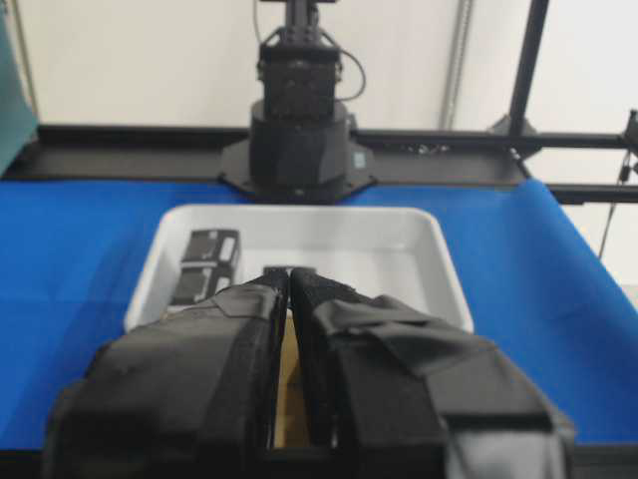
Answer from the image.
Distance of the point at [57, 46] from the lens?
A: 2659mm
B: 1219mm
B
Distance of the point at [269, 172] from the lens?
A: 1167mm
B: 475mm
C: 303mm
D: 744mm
D
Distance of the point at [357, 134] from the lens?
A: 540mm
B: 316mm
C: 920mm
C
